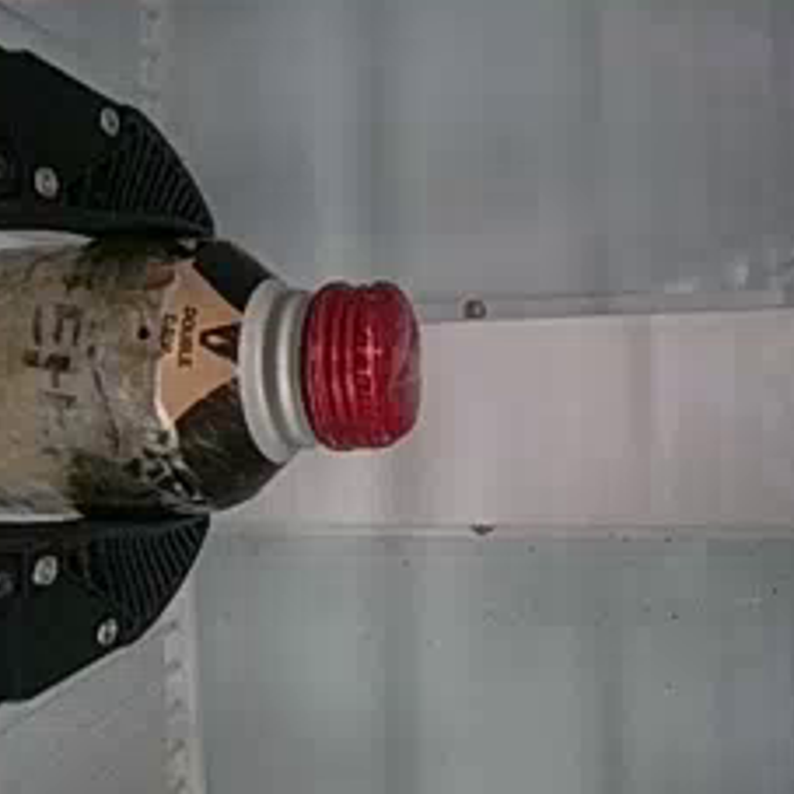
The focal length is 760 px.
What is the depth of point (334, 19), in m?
0.326
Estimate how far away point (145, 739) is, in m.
0.308
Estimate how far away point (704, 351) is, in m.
0.288
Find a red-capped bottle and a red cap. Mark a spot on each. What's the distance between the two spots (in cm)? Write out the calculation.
Red-capped bottle: pixel (103, 379), depth ≈ 13.5 cm
Red cap: pixel (362, 341), depth ≈ 13.2 cm
Difference in the image plane ≈ 4.7 cm
Depth difference = 13.5 - 13.2 = 0.3 cm
Total distance = √(difference in the image plane² + depth difference²) = √(4.7² + 0.3²) = 4.7 cm
